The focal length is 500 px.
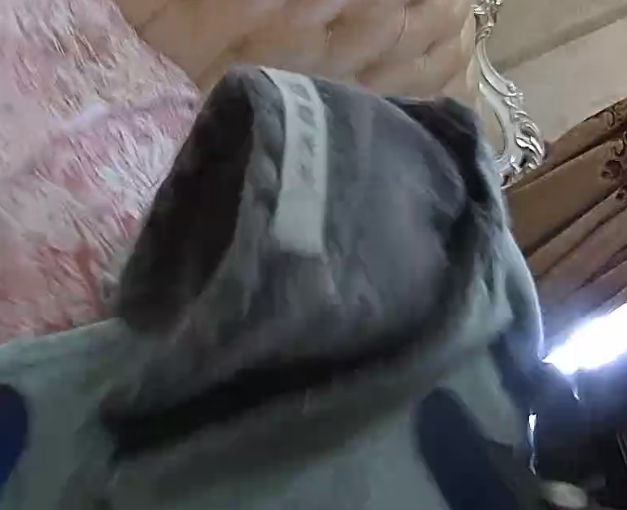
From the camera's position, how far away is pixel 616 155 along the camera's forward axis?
1.09m

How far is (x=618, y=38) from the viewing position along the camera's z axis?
3.891 feet

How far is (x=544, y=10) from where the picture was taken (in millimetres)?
1292

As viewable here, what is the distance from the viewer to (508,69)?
137.0cm

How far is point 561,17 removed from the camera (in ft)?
4.18
